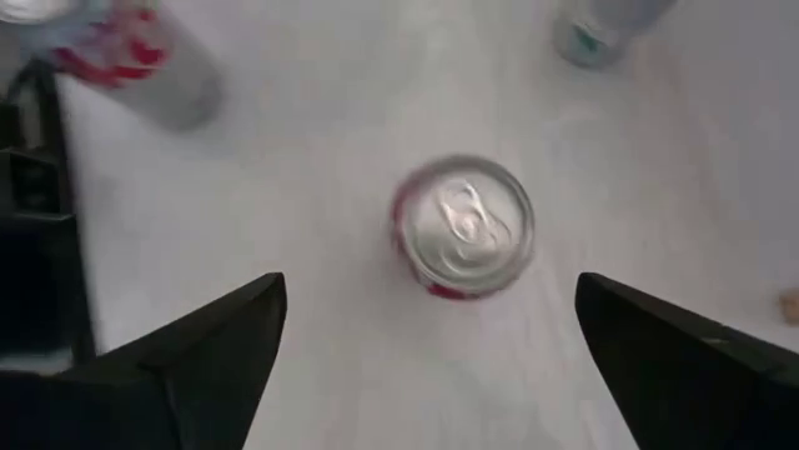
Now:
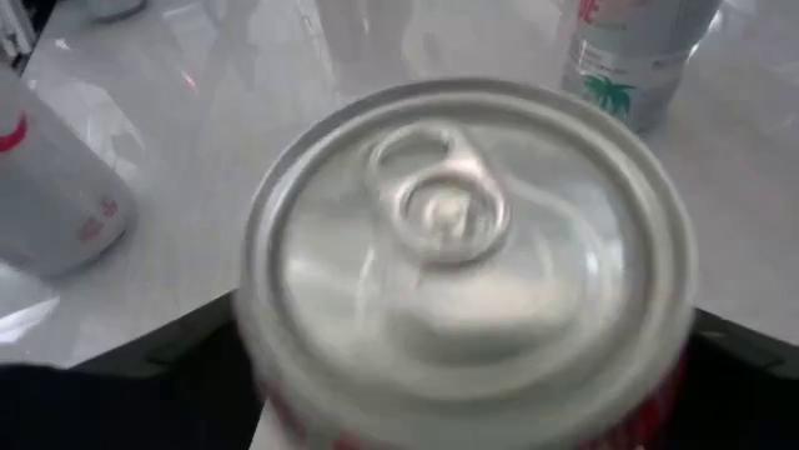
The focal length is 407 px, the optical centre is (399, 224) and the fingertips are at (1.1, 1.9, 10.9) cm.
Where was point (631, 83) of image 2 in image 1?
[601, 40]
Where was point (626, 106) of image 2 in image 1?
[593, 53]
